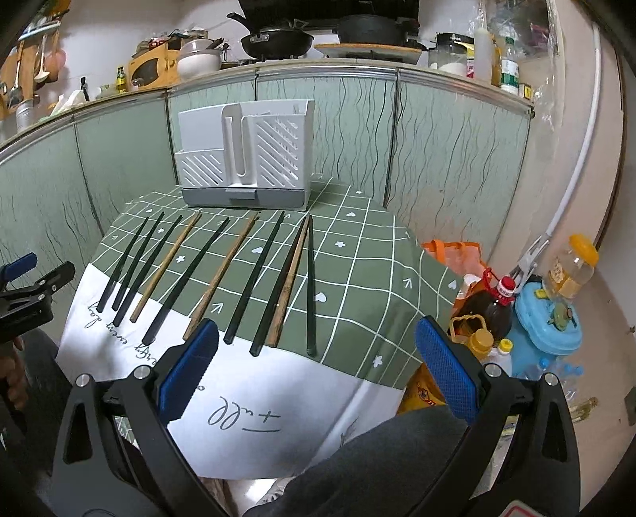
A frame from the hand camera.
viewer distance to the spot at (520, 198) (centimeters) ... 55.2
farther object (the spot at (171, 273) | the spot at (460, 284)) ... spot at (460, 284)
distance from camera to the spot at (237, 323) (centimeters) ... 22.0
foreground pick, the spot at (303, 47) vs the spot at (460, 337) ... spot at (460, 337)
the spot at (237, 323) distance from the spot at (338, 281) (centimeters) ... 11.9
